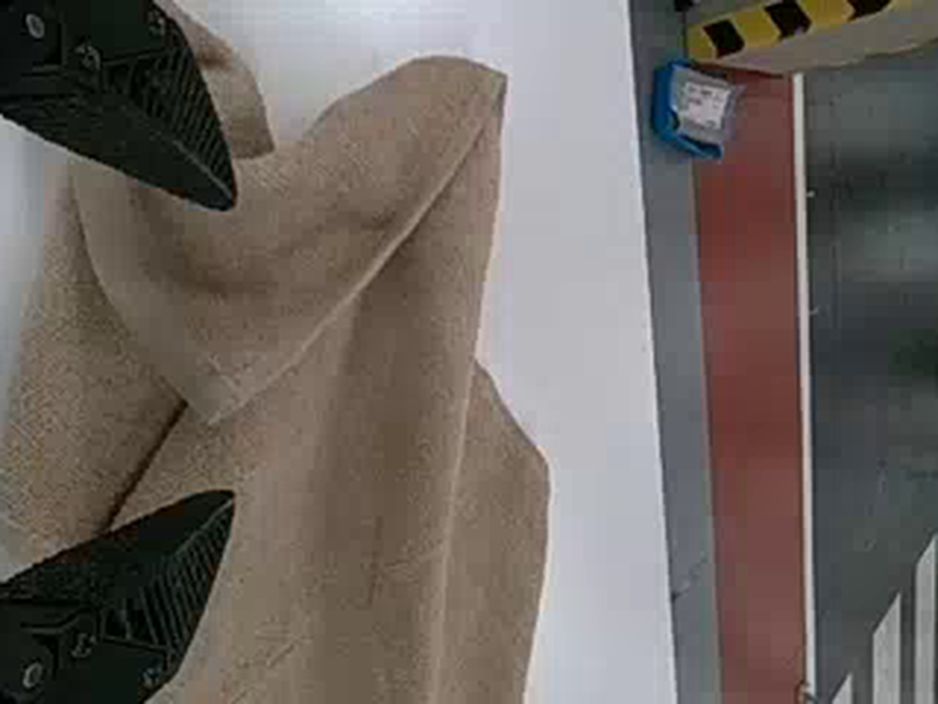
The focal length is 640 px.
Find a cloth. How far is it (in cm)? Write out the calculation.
Location: (350, 459)
Edges: (29, 330), (510, 417)
Span in pixels = √((510 - 29)² + (417 - 330)²) = 489 px
Actual span ≈ 23.8 cm
Distance = focal length · actual span / span in pixels = 640 · 23.8 / 489 = 31.1 cm
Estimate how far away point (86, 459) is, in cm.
23.3
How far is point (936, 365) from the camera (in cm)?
449.7
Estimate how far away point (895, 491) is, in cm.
389.8
